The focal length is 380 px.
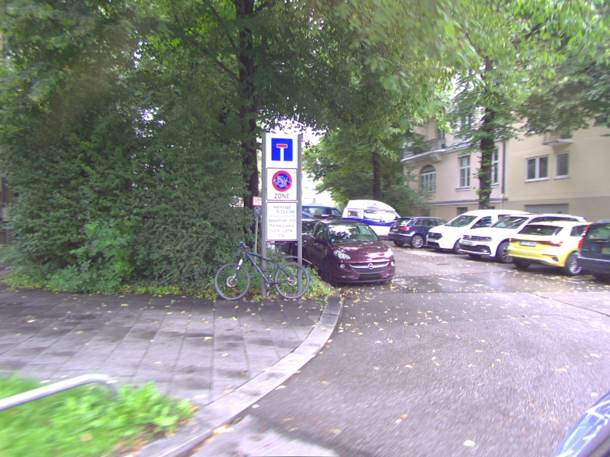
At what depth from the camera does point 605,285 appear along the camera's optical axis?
28.1 ft

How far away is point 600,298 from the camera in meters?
7.14

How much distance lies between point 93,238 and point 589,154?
23.2m

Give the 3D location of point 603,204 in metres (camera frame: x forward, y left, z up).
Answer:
(19.44, -15.03, 1.16)

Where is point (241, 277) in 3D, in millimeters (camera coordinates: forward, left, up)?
(7319, 1242, -920)

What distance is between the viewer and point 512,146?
2477 cm

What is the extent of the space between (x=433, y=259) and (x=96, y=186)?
34.4 ft

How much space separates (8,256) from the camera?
8023 millimetres

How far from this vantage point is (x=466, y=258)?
527 inches

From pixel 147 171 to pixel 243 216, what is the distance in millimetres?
2212

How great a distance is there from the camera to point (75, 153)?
7.11 m

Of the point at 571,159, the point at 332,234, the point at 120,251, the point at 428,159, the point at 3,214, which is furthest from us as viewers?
the point at 428,159

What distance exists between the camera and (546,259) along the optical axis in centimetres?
1040

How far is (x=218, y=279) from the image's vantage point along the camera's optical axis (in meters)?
6.52

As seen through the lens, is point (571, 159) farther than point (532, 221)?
Yes

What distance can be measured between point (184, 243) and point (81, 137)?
2.91 m

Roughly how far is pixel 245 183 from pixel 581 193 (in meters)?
19.7

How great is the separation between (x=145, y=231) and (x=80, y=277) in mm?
1401

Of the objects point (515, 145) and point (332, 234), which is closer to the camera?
point (332, 234)

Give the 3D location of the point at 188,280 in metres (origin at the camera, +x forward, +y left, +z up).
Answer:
(7.17, 2.23, -0.96)

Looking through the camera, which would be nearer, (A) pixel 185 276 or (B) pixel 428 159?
(A) pixel 185 276

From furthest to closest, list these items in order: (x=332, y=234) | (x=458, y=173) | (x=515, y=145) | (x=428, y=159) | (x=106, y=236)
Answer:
(x=428, y=159)
(x=458, y=173)
(x=515, y=145)
(x=332, y=234)
(x=106, y=236)

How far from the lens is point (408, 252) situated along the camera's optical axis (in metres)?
15.0
